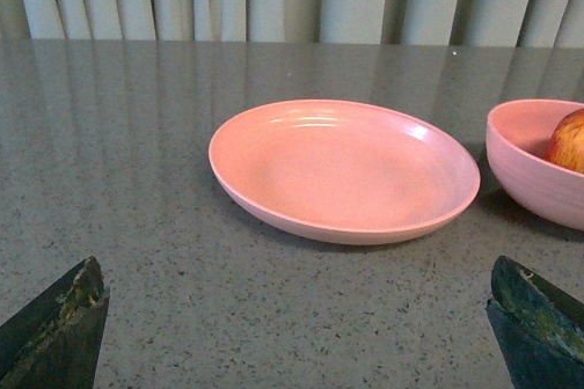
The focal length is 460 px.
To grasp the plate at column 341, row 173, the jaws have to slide right.
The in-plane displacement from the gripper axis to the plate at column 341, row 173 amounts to 0.063 metres right and 0.111 metres down.
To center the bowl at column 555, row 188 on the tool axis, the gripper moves 0.169 metres right and 0.074 metres down.
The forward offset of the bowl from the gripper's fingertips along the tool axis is 0.145 metres.
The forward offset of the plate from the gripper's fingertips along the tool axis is 0.225 metres.
